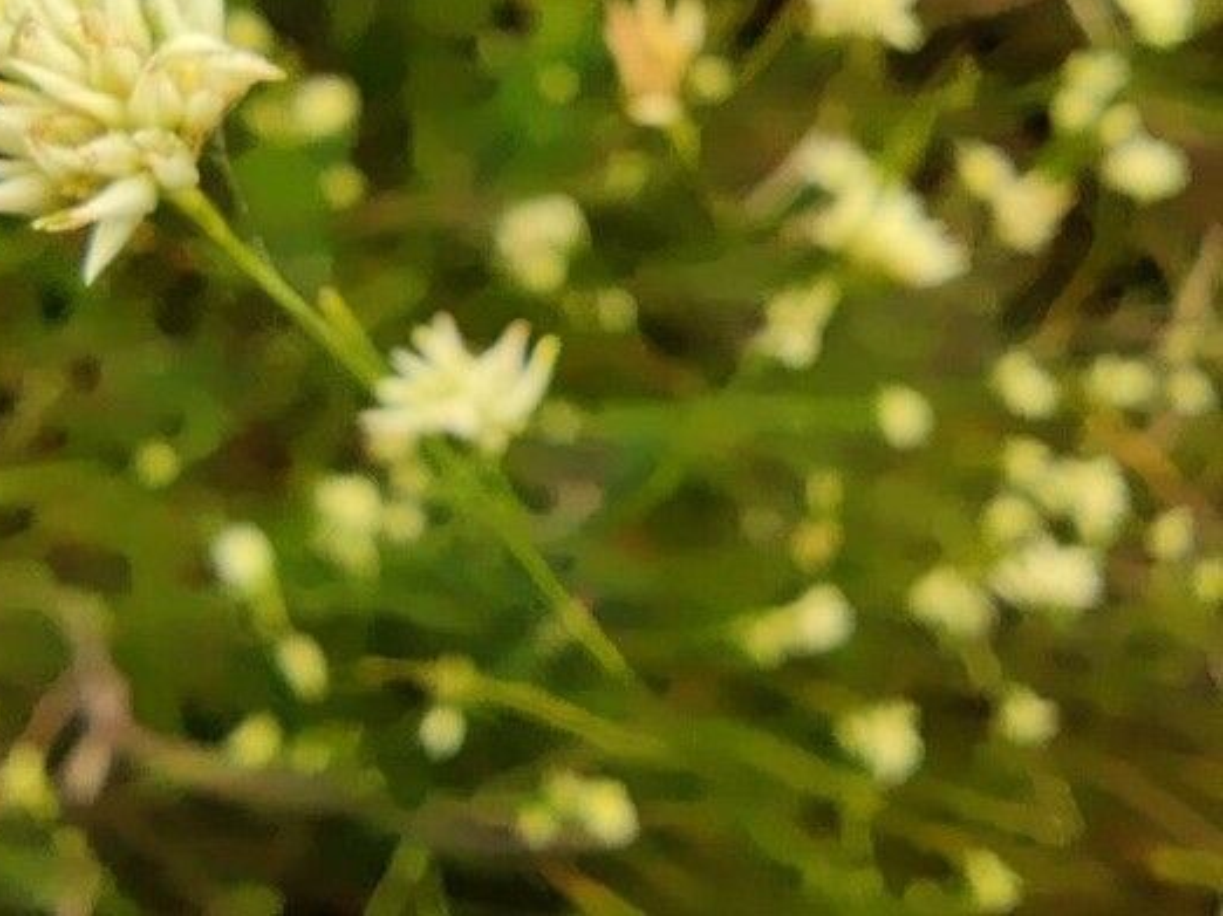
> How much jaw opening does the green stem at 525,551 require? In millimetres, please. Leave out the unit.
1
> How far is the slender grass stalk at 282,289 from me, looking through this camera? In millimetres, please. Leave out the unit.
98
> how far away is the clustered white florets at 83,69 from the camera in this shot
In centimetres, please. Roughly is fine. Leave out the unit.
10
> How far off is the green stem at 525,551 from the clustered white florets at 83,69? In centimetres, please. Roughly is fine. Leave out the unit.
2
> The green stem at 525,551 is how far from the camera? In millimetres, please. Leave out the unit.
103
